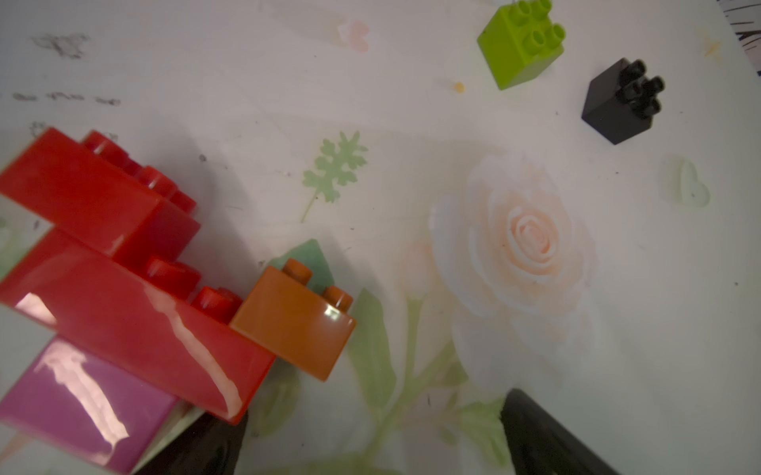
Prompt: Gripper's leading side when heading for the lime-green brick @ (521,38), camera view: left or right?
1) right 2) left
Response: 1)

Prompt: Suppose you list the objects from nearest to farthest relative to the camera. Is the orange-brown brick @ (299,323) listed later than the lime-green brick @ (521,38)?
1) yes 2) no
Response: 2)

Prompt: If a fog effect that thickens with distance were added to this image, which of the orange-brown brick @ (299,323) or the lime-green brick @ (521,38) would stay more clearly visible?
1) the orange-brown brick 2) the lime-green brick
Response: 1)

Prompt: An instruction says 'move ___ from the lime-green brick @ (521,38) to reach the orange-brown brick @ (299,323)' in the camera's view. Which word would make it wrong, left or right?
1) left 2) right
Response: 2)

